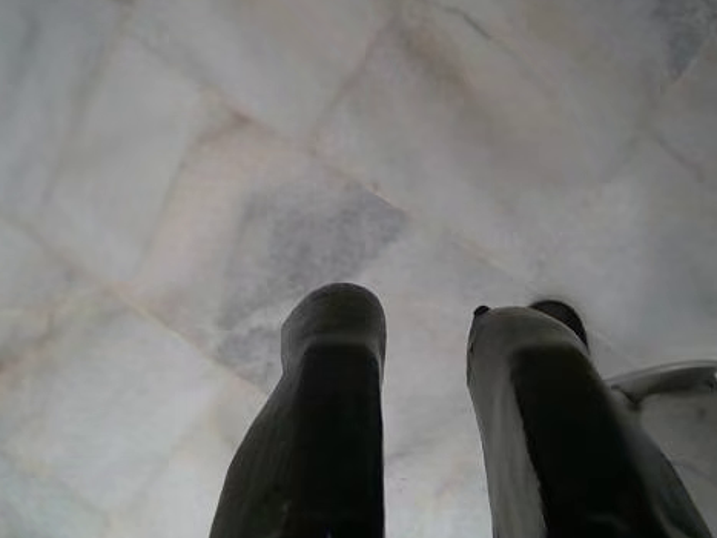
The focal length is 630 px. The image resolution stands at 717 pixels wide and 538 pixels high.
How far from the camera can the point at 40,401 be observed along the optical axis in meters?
0.738

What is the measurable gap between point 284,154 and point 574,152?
11.93 inches

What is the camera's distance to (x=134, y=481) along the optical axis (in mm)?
714

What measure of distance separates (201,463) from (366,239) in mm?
312

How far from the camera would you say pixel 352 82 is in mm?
655

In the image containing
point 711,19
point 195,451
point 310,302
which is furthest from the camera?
point 195,451

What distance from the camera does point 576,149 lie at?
1.993ft

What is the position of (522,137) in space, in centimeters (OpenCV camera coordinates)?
(16.6, -13.3, 61.8)

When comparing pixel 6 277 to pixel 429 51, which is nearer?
pixel 429 51

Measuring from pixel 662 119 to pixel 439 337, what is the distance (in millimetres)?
307

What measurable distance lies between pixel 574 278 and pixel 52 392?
60.6cm

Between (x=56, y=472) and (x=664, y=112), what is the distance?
0.778 meters

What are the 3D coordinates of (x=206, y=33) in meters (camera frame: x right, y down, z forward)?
(-0.171, -0.266, 0.689)

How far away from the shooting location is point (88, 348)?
2.376ft

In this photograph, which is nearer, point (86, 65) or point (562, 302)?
point (562, 302)

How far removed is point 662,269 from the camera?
592 millimetres

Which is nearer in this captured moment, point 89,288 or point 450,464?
point 450,464

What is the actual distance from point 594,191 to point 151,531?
612 millimetres

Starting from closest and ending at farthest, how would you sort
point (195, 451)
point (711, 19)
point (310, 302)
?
point (310, 302) → point (711, 19) → point (195, 451)

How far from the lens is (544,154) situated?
0.614m

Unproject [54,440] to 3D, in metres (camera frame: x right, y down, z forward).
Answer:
(-0.359, 0.202, 0.735)

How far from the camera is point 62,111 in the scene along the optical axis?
2.427ft

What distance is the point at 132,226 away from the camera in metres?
0.711
